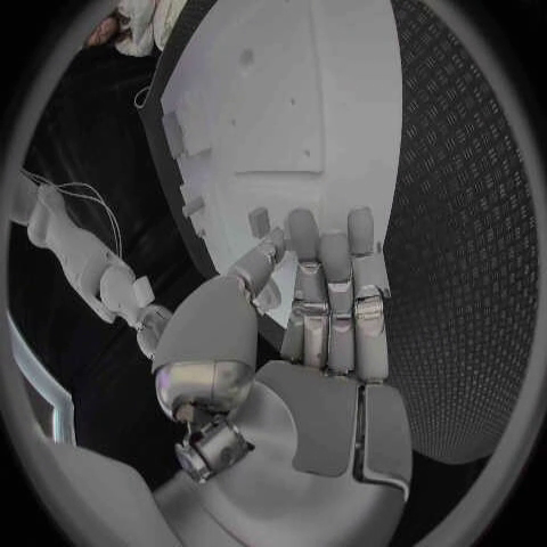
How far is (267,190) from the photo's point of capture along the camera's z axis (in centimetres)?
13.6

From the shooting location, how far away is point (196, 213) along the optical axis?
0.276 metres

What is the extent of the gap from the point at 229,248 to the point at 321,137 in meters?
0.219

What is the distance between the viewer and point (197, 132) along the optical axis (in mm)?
151

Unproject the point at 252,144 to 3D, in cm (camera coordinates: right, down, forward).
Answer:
(-2.0, -9.2, 11.7)

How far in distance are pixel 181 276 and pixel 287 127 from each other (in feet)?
4.728

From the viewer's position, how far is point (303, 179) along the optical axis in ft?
0.369

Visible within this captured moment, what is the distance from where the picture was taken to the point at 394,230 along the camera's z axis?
88 millimetres

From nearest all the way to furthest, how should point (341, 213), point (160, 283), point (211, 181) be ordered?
point (341, 213)
point (211, 181)
point (160, 283)

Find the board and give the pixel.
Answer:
(309, 103)

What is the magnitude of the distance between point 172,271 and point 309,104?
1.402 metres

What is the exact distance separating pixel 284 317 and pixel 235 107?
245 mm

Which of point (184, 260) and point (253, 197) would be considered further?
point (184, 260)

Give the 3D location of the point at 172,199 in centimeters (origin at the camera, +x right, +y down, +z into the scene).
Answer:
(-34.2, -20.0, 42.6)

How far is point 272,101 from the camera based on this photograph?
8.5cm

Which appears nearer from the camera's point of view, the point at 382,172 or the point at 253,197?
the point at 382,172

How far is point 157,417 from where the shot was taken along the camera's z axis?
59.2 centimetres

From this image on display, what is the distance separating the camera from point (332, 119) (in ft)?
0.249
